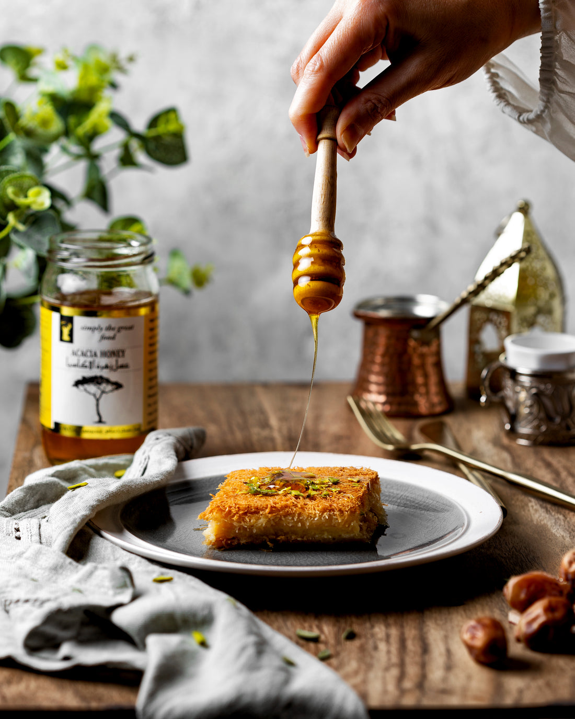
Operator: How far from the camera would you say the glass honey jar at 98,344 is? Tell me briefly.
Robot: It's roughly 74.0 cm from the lens.
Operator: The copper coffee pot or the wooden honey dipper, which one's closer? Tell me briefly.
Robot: The wooden honey dipper is nearer the lens.
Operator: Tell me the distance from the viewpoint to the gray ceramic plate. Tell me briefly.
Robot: Approximately 64.1 cm.
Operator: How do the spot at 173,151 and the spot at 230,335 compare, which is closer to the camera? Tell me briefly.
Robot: I'd say the spot at 173,151.
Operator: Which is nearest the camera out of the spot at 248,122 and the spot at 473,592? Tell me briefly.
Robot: The spot at 473,592 is in front.
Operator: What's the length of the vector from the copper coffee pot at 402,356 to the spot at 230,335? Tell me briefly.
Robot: They're about 23.4 cm apart.
